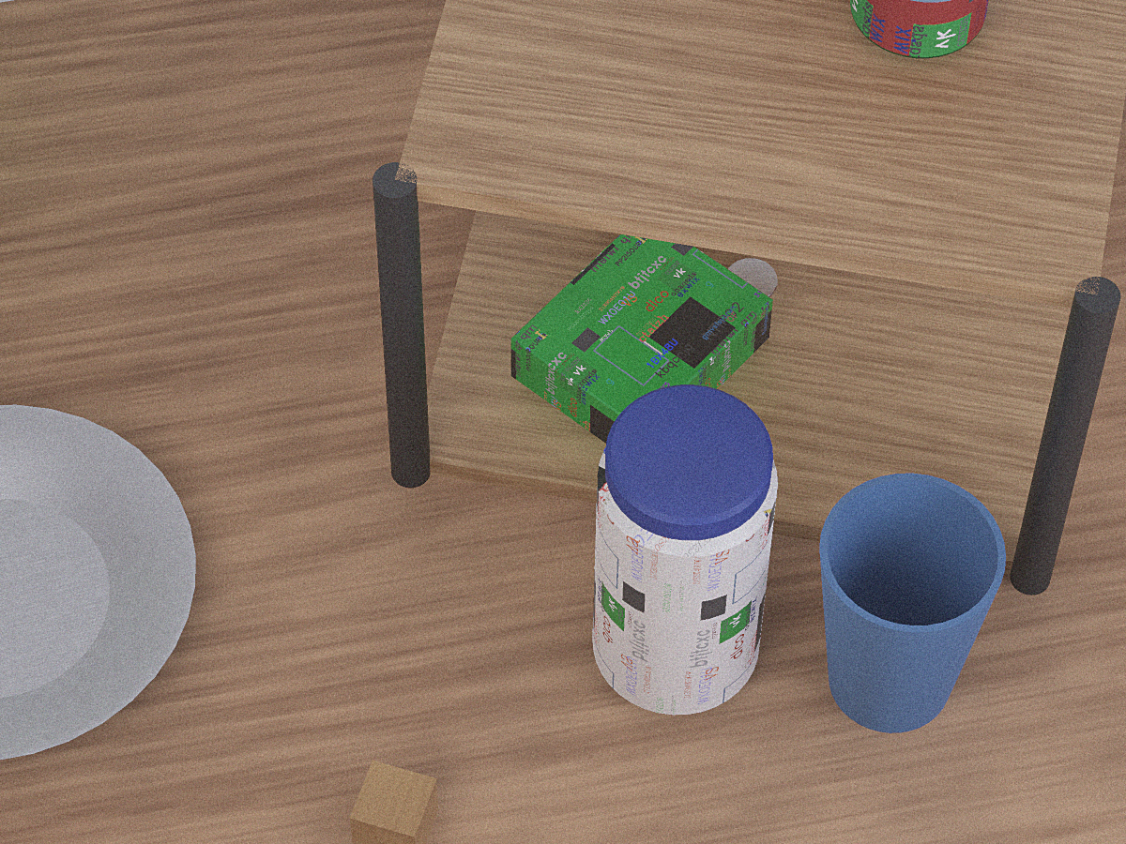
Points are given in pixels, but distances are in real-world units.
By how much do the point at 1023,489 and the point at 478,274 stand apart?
256 millimetres

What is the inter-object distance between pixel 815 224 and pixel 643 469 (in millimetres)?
112

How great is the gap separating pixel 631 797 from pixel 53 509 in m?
0.276

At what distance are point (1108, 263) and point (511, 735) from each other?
355 millimetres

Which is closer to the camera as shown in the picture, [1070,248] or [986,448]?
[1070,248]

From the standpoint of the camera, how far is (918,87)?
130.4 centimetres

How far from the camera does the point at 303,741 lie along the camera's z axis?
1.376 meters

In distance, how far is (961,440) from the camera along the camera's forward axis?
4.742 ft

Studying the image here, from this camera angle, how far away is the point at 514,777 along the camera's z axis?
136.7 cm

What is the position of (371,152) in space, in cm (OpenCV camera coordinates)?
(-8.7, -12.2, 154.1)

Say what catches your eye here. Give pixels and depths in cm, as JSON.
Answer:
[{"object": "cup", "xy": [909, 579], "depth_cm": 137.6}, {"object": "jar", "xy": [682, 548], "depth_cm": 127.3}]

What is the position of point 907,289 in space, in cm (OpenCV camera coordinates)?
(15.1, -5.8, 148.9)

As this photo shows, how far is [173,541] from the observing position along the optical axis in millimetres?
1407

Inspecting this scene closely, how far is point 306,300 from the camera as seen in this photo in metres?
1.496

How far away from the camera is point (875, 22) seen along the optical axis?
1300mm

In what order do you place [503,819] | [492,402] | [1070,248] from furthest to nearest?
[492,402], [503,819], [1070,248]

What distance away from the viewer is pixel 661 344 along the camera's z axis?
1435mm

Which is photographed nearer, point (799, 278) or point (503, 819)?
point (503, 819)
